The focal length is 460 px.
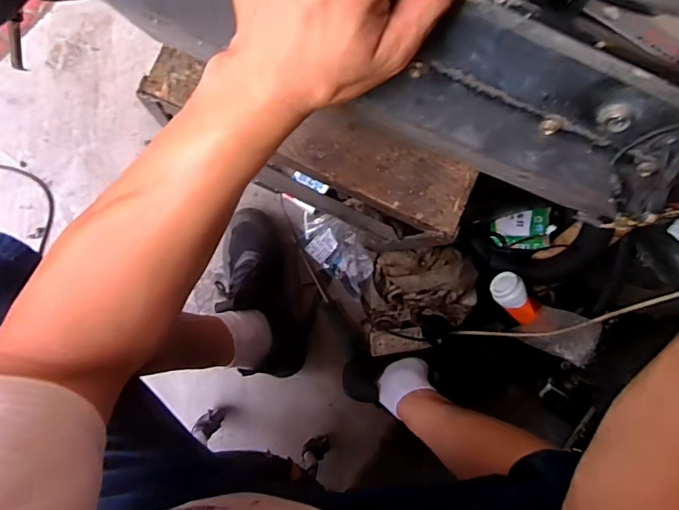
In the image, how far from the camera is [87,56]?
0.767 m

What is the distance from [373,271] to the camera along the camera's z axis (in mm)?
861

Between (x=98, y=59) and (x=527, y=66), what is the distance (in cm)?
74.4

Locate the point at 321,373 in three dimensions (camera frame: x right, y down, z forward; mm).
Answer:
(-33, 224, 873)

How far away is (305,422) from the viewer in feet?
2.811

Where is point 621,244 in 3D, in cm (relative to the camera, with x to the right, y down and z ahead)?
(51.3, -1.9, 83.8)

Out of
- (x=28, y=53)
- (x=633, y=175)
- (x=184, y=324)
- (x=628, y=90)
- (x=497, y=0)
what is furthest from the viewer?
(x=28, y=53)

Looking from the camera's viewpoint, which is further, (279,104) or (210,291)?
(210,291)

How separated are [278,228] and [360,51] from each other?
1.884 ft

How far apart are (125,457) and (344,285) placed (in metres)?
0.472

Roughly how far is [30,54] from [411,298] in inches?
29.59

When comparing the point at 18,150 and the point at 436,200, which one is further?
the point at 18,150

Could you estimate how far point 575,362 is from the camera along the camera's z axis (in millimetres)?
863

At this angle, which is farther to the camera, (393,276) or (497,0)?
(393,276)

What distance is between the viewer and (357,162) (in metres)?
0.475

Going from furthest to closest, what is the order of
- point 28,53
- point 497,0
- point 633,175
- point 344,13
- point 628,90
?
point 28,53
point 633,175
point 628,90
point 497,0
point 344,13

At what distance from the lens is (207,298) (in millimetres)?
813

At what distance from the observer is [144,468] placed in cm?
46.7

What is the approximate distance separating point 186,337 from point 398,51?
0.443 m

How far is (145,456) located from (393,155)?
40.1cm

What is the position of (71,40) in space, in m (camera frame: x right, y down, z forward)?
(-0.443, -0.355, 0.762)

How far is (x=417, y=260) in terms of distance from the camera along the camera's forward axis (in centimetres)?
80.3

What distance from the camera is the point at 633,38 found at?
2.553 feet
